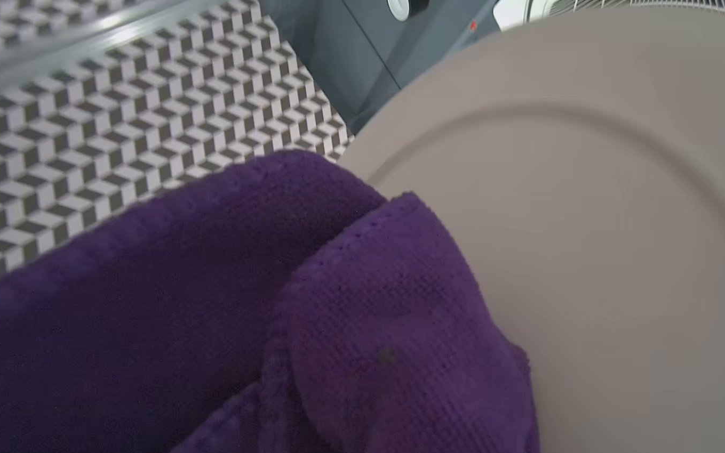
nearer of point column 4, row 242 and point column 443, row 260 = Point column 443, row 260
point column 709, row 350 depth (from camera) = 0.063 m
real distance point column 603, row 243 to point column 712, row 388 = 0.035 m
